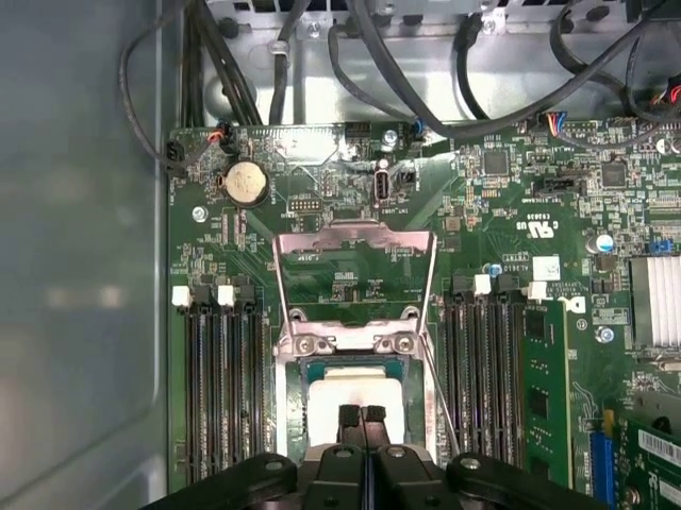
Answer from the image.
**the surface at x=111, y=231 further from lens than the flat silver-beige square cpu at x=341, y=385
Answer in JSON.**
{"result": false}

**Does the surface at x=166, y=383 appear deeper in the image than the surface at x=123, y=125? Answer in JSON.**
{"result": true}

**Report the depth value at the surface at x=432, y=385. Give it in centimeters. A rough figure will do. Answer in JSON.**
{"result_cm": 20}

